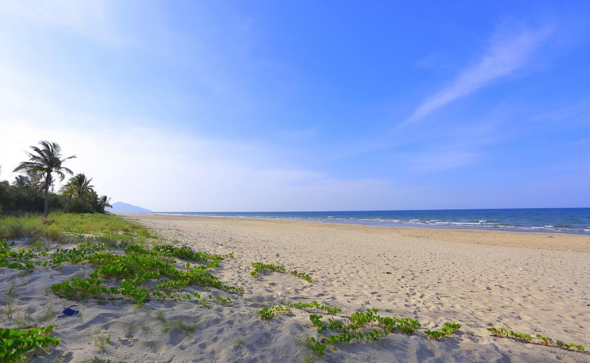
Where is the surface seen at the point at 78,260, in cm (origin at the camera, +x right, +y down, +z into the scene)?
(-424, 154, 533)

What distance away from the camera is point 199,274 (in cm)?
567

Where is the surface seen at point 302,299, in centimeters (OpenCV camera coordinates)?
(15, 245, 564)

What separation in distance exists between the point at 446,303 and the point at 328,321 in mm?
3527

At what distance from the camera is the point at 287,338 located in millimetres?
3453

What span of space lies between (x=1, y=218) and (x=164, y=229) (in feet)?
28.4

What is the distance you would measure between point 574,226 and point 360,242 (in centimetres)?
3614

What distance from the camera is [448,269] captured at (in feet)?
32.2

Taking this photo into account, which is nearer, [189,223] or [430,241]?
[430,241]

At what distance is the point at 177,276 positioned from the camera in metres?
5.38

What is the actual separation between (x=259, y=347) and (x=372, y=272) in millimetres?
6394

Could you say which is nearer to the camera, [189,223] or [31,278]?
[31,278]

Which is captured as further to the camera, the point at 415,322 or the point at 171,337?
the point at 415,322

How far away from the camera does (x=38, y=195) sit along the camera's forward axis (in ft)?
110

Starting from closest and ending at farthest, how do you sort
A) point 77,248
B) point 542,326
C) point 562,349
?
point 562,349 < point 542,326 < point 77,248

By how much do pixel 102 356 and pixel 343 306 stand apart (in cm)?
396

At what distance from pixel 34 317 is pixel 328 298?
4677 millimetres

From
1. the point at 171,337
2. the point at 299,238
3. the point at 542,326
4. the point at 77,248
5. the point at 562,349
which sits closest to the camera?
the point at 171,337

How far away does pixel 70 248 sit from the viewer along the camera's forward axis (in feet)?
22.3

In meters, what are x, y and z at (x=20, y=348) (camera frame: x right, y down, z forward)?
(-2.38, 1.45, 2.36)

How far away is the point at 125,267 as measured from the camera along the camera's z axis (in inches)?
201

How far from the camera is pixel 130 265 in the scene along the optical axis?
17.2 ft

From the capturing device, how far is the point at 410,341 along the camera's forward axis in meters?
3.66
